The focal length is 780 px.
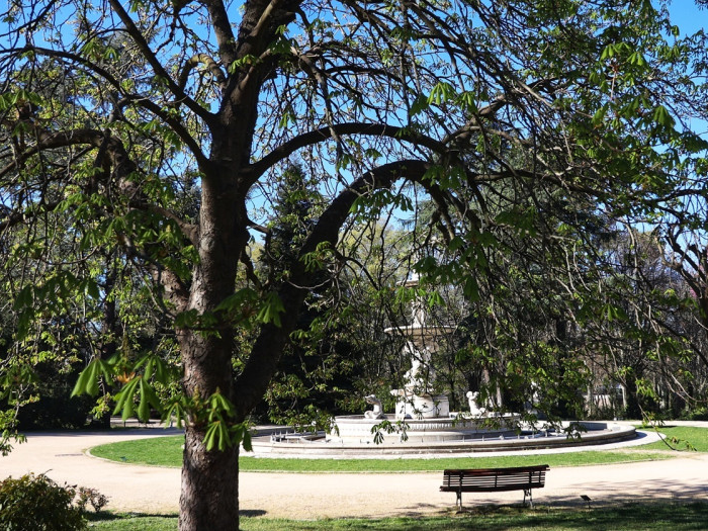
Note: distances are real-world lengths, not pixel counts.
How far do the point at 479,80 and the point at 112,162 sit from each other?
3.16m

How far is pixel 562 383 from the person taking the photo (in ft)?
24.2

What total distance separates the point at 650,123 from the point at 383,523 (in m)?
6.97

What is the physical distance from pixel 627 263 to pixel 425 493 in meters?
8.73

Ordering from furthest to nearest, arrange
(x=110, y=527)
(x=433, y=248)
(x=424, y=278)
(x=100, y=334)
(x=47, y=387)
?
(x=47, y=387) > (x=110, y=527) > (x=100, y=334) > (x=433, y=248) > (x=424, y=278)

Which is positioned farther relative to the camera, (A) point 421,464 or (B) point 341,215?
(A) point 421,464

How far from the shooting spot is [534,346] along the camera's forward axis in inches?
294

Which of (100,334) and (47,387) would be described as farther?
(47,387)

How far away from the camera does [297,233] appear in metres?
10.1

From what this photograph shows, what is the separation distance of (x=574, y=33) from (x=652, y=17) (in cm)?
126

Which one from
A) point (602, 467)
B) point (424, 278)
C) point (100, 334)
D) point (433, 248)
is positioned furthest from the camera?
point (602, 467)

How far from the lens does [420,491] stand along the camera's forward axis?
13.9m

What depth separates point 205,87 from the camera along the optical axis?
9145mm

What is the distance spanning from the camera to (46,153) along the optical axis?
942 cm

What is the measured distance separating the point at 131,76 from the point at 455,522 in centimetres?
696

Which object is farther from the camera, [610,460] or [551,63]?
[610,460]

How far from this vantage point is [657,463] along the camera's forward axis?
1759cm

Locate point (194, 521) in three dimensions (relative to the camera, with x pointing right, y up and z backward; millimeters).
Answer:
(-1326, -2144, -6603)

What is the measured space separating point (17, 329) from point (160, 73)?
2.79 meters

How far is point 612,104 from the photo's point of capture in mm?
5655

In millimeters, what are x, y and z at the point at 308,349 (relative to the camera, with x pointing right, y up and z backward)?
(-446, -844, -7844)

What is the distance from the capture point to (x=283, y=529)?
9916 millimetres

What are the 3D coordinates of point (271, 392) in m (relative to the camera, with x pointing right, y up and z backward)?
(-0.88, -1.38, -8.47)
